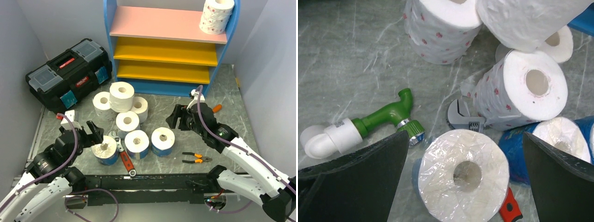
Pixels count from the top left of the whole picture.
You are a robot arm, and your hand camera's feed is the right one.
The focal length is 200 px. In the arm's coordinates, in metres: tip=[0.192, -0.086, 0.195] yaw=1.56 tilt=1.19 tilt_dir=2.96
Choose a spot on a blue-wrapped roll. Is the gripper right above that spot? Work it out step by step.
Blue-wrapped roll: at (463, 174)
Going straight down, the gripper lands at: (438, 146)
Gap right in the picture ~ 0.031 m
Gap up in the picture ~ -0.032 m
Picture right, in the arm's axes = (cos(yaw), sin(yaw)) = (cos(1.56), sin(1.56)) = (0.011, 1.000)
Picture up, in the arm's axes = (-sin(yaw), cos(yaw)) = (-1.000, 0.011)
Move = gap right * picture right + gap up * picture up = 0.031 * (0.011, 1.000) + (-0.032) * (-1.000, 0.011) = (0.032, 0.031) m
Target = tip + move = (0.192, -0.086) + (0.032, 0.031) = (0.224, -0.055) m
Distance to move = sqrt(0.032**2 + 0.031**2) = 0.045 m
Lined up (within 0.02 m)? 0.045 >= 0.02, so no
